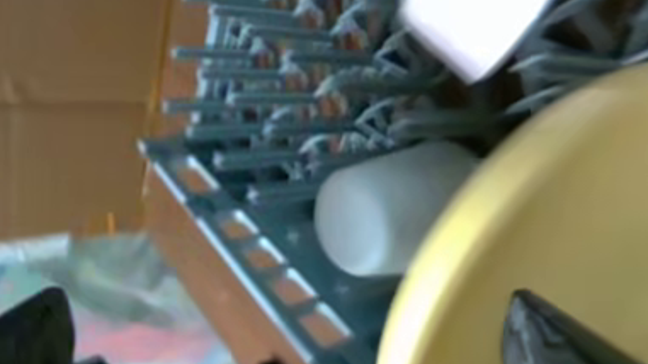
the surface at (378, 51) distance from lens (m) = 0.39
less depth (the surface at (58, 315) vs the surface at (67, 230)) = surface at (58, 315)
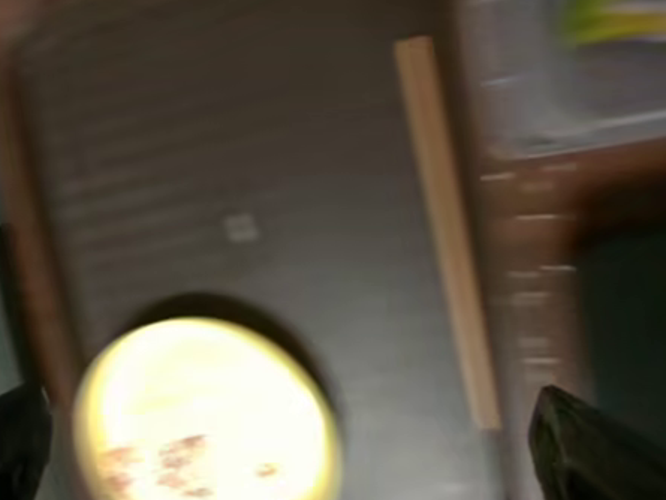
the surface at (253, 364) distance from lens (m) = 0.32
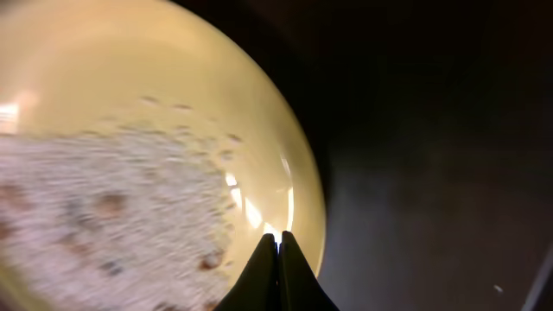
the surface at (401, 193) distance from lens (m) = 0.12
